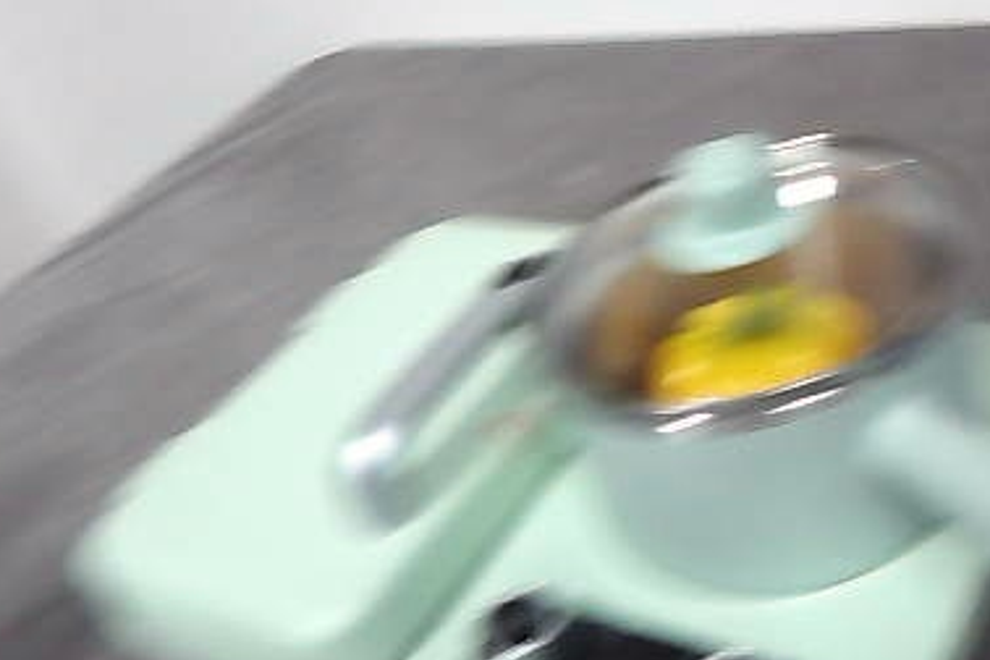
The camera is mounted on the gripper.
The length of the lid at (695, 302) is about 16 centimeters.
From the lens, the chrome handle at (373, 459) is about 44 centimeters away.
